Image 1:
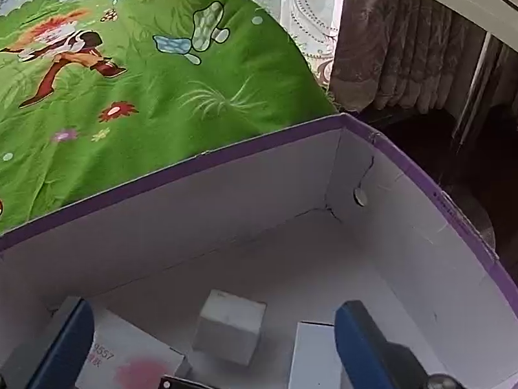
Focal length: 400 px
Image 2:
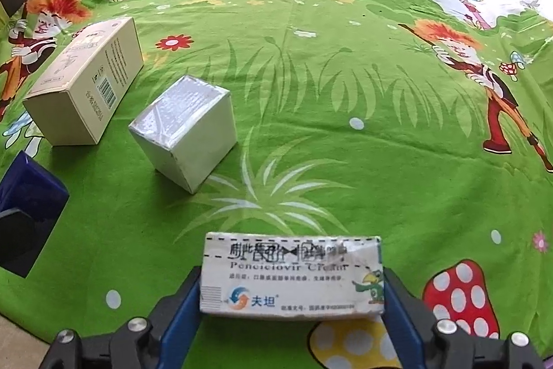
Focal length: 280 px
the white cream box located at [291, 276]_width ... 3.2 centimeters
